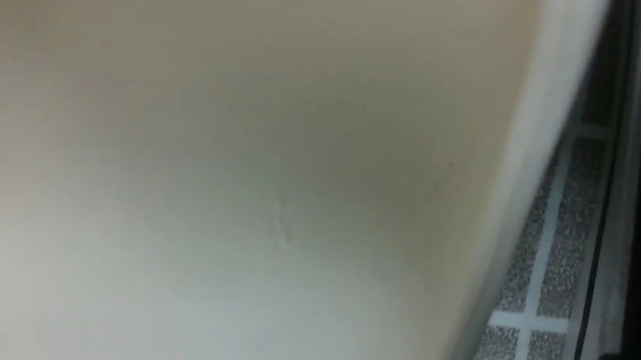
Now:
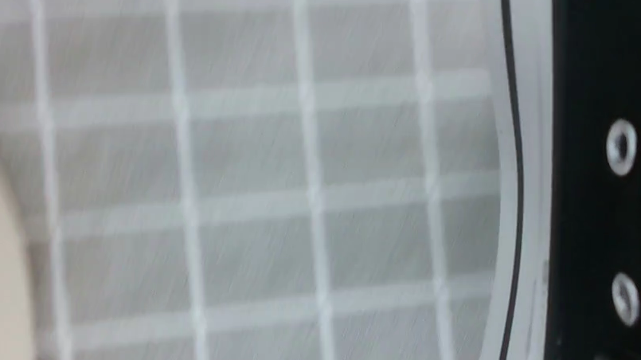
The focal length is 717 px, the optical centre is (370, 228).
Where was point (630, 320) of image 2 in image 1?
moved
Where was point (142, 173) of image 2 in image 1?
out of view
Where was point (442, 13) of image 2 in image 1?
out of view
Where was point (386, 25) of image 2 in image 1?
out of view
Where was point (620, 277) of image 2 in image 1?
moved
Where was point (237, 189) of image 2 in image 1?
out of view
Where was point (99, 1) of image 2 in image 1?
out of view
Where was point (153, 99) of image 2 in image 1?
out of view
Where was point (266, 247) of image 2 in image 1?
out of view
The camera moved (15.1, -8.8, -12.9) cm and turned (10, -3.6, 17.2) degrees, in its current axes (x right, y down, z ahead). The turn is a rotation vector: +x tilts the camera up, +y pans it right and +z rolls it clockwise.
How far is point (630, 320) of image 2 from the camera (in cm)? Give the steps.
Same point in image 1: it moved, so can't triangulate
Depth by eye ≈ 12.1 cm
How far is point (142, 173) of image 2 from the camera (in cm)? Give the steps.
Same point in image 1: out of view, so can't triangulate
Depth by eye ≈ 27.2 cm
